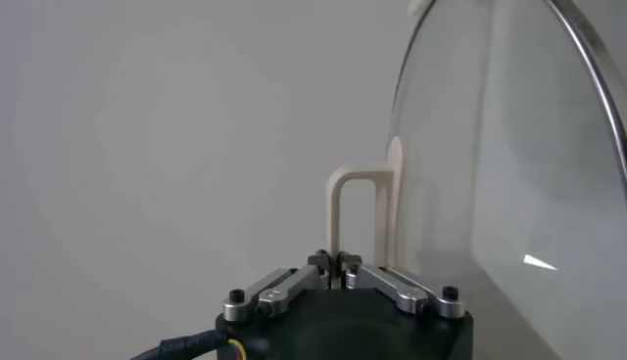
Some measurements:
What's the distance to the point at (102,65) from the camera position?
57.6 cm
What's the depth to the point at (40,144)?
61.7 cm
the point at (516,239) further than 20 cm from cam
Return a boolean.
true
depth of the point at (171,146)
60.2 cm
State how much farther from the camera the point at (125,62) is than the point at (569,161).
22.2 cm
How far do you reckon the point at (569,161) is from the point at (40,144)?
85.1 cm
